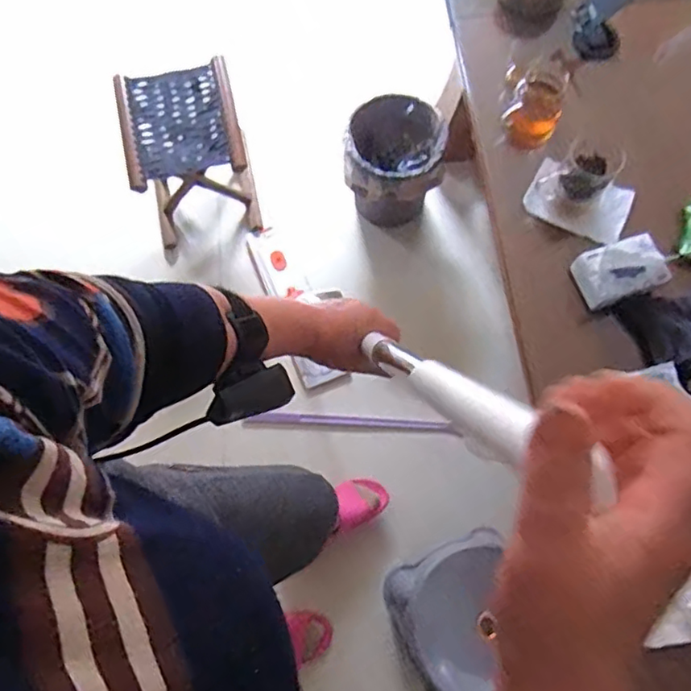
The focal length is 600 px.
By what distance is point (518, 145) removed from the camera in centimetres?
111.5

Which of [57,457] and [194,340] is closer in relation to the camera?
[57,457]

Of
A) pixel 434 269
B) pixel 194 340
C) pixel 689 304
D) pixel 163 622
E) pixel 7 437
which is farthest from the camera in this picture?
pixel 434 269

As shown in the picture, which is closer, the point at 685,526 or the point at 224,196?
the point at 685,526

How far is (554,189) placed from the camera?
104.3 cm

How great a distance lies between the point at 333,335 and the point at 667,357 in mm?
630

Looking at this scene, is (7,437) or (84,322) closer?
(7,437)

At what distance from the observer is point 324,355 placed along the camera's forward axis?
596 mm

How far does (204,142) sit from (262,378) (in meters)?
1.05

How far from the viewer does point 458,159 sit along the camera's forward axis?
166.1 cm

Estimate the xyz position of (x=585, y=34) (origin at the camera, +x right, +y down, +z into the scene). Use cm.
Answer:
(45.5, -59.0, 113.3)

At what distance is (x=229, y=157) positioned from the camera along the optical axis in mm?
1358

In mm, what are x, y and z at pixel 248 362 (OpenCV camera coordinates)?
(-80, 14, 493)

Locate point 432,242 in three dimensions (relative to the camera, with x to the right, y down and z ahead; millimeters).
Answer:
(236, -279, 1627)

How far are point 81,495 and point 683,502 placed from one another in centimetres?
21.7

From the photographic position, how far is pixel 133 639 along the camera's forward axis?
194 millimetres

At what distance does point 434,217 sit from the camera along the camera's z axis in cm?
164.7

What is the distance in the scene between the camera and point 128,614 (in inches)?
7.78

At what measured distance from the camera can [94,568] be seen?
0.20m

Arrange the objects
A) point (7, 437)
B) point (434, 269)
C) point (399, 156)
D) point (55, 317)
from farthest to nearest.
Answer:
point (434, 269)
point (399, 156)
point (55, 317)
point (7, 437)

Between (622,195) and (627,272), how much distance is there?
19.9 cm

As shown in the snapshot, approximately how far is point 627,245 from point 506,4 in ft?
2.05

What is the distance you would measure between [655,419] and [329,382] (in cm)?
126.1
